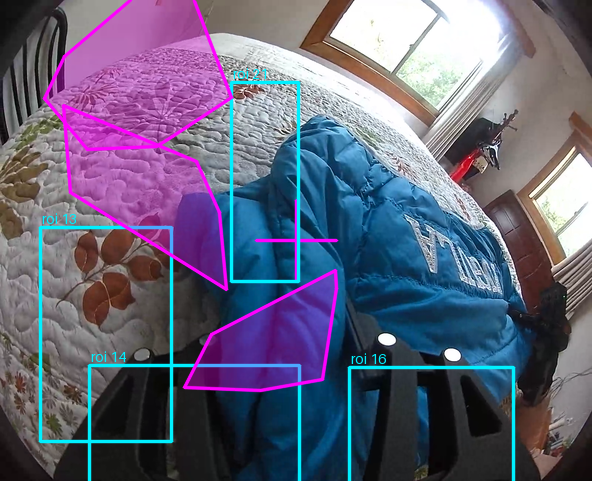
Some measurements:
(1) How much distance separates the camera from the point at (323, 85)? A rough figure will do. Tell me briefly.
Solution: 559 mm from the camera.
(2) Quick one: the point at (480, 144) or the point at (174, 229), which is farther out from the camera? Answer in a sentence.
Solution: I'd go with the point at (480, 144).
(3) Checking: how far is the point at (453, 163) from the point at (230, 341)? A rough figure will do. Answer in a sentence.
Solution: It's about 2750 mm.
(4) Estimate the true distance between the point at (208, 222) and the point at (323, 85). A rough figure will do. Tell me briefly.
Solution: Estimated: 664 mm.
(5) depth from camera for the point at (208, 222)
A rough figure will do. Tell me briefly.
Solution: Somewhere near 98 mm.
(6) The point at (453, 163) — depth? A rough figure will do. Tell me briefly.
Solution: Around 1981 mm.
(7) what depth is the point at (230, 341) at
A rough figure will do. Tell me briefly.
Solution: Maybe 72 mm.
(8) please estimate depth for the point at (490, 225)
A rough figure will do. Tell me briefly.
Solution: Depth: 640 mm.
